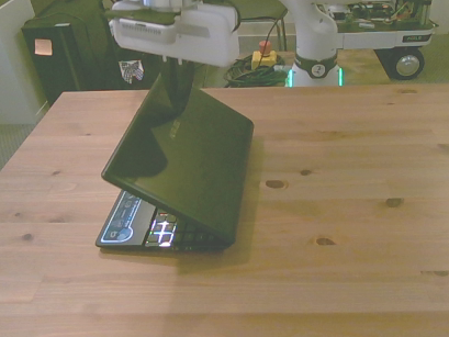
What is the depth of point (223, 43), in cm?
57.9
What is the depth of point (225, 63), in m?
0.59
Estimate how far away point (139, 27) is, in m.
0.63
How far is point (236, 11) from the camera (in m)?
0.57
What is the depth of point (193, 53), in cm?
60.7
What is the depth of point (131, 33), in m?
0.64
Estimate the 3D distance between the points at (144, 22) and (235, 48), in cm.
14.3
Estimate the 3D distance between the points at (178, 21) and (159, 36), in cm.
4.2
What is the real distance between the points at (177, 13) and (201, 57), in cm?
6.7
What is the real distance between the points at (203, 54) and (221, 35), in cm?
4.2
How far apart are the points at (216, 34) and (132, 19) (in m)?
0.14
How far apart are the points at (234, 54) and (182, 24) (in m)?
0.08
